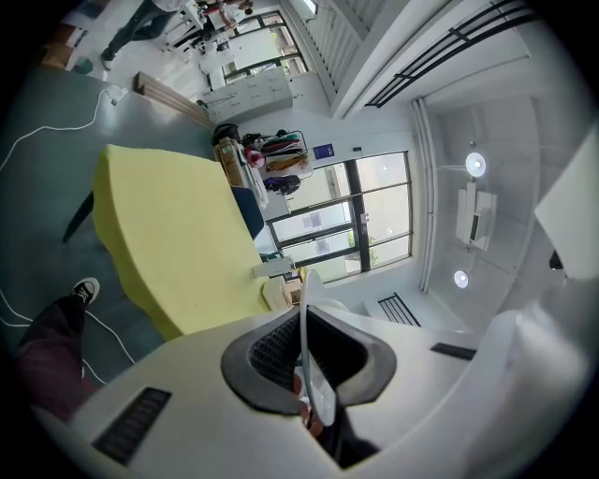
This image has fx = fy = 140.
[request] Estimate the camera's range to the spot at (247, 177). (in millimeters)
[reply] 2122mm
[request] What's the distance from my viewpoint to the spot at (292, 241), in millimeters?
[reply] 4110mm
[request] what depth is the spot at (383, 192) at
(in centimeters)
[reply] 371cm
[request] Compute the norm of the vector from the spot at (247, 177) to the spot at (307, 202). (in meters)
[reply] 1.92m
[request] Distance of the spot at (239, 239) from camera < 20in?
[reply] No
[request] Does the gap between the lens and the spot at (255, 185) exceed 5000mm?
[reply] No
